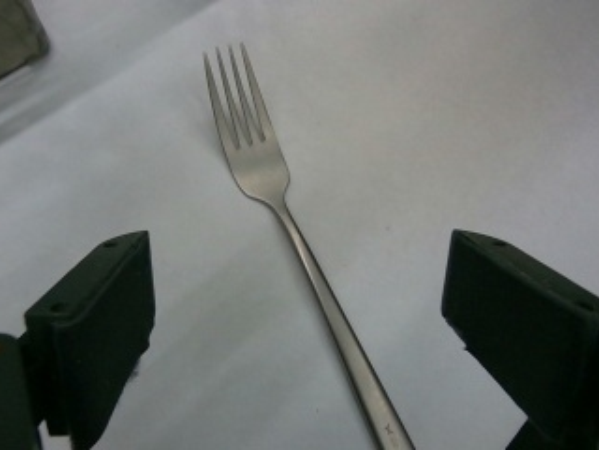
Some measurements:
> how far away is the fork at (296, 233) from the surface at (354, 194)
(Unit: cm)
3.3
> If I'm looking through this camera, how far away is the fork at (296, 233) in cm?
16.5
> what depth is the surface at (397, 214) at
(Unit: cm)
17.9
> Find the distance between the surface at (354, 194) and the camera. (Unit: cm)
17.8
